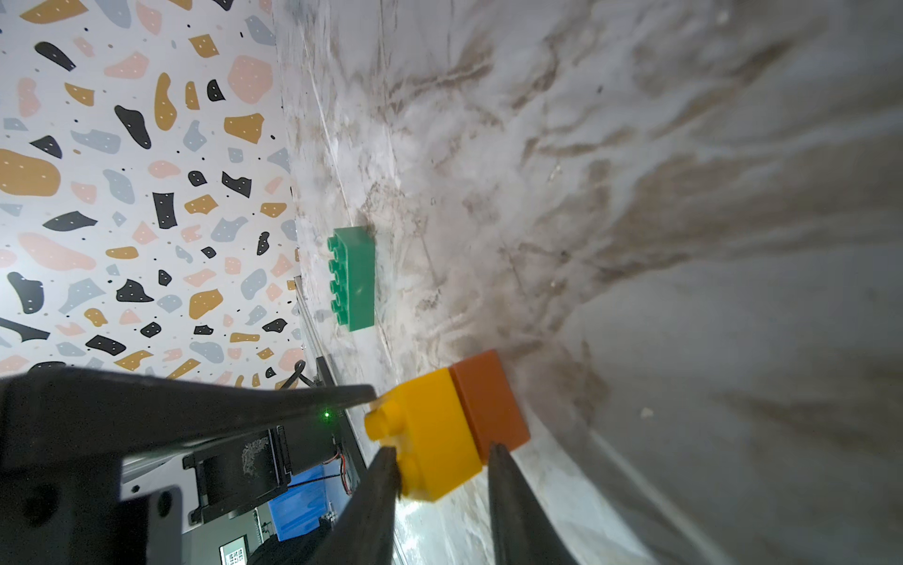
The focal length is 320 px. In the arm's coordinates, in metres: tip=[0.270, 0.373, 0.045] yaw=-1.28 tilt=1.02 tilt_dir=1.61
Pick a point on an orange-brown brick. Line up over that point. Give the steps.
Orange-brown brick: pixel (494, 416)
Where the gripper would land: (447, 460)
Offset right in the image: about -0.002 m
Offset up in the image: about 0.005 m
Image right, in the arm's axes = (cos(yaw), sin(yaw)) = (cos(-1.28), sin(-1.28)) = (0.287, -0.958)
Image up, in the arm's axes = (-sin(yaw), cos(yaw)) = (0.958, 0.287)
Move = offset right * image right + offset up * image up = -0.002 * (0.287, -0.958) + 0.005 * (0.958, 0.287) = (0.004, 0.003) m
Goal = tip + move = (0.270, 0.373) + (0.004, 0.003) = (0.274, 0.376) m
Distance to move = sqrt(0.004^2 + 0.003^2) = 0.005 m
Lined up to begin with (within 0.02 m)? 0.005 < 0.02, so yes
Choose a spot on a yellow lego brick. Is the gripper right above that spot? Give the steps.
Yellow lego brick: pixel (415, 420)
Where the gripper would land: (447, 460)
Offset right in the image: about -0.007 m
Offset up in the image: about 0.011 m
Image right, in the arm's axes = (cos(yaw), sin(yaw)) = (cos(-1.28), sin(-1.28)) = (0.287, -0.958)
Image up, in the arm's axes = (-sin(yaw), cos(yaw)) = (0.958, 0.287)
Move = offset right * image right + offset up * image up = -0.007 * (0.287, -0.958) + 0.011 * (0.958, 0.287) = (0.009, 0.010) m
Goal = tip + move = (0.270, 0.373) + (0.009, 0.010) = (0.279, 0.383) m
Distance to move = sqrt(0.009^2 + 0.010^2) = 0.013 m
Lined up (within 0.02 m)? 0.013 < 0.02, so yes
